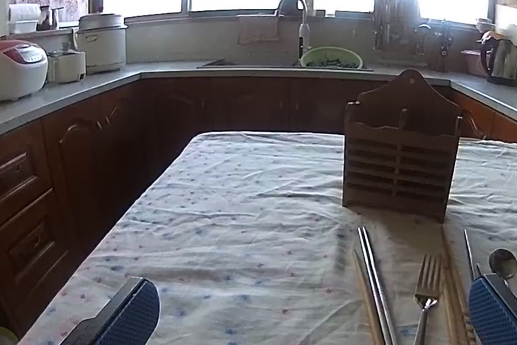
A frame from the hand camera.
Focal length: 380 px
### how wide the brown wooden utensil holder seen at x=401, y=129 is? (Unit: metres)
Around 0.145 metres.

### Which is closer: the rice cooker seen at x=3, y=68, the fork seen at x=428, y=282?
The fork.

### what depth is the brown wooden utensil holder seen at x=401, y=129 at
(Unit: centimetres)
Around 45.2 centimetres.

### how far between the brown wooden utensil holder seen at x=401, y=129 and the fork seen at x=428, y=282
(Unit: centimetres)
Around 19.2 centimetres.

